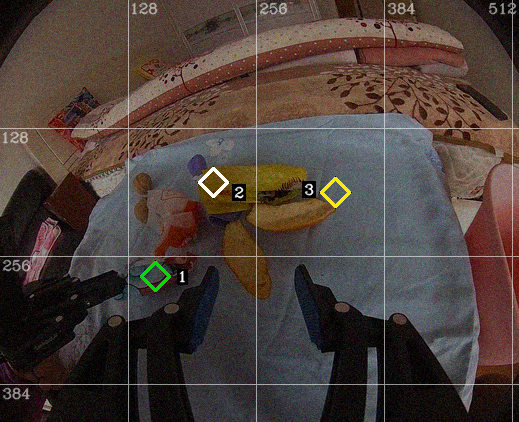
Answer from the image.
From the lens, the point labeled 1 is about 0.15 meters away.
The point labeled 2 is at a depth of 0.15 meters.
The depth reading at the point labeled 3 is 0.17 meters.
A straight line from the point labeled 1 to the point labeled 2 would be 0.09 meters long.
